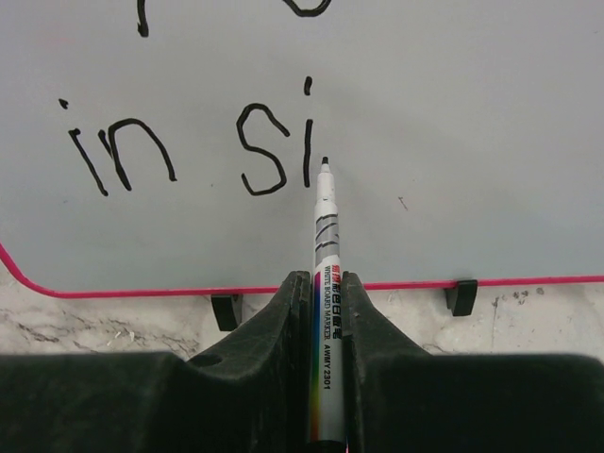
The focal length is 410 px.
camera depth of the surface at <172, 221>: 0.238 m
distance camera to the surface at <178, 336>: 0.294 m
the surface at <103, 66> depth estimate: 0.185 m
depth to the surface at <414, 58>: 0.176 m
